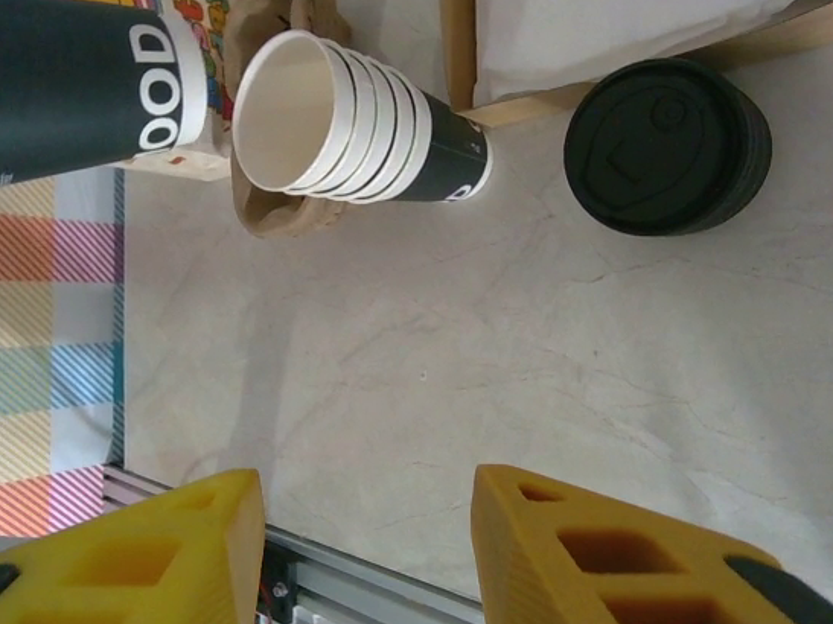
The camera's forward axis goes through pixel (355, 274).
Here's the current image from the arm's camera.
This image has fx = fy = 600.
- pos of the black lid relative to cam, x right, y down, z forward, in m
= (0.147, -0.063, 0.291)
